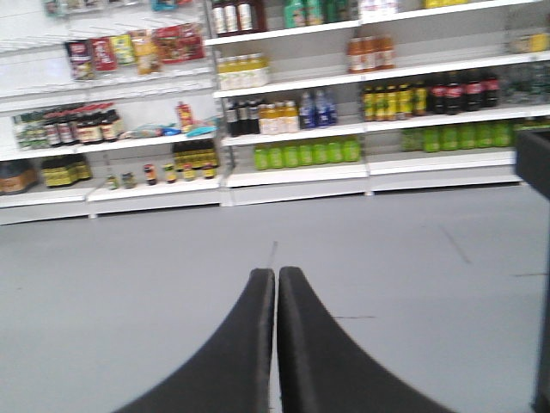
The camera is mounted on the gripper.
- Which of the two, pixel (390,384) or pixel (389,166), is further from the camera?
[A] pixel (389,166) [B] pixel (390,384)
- A
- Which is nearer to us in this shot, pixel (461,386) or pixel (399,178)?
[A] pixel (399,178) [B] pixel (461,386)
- B
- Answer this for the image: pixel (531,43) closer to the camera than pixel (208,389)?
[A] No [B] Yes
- A
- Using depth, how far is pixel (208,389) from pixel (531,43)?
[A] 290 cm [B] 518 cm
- A
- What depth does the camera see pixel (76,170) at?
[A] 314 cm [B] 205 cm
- A
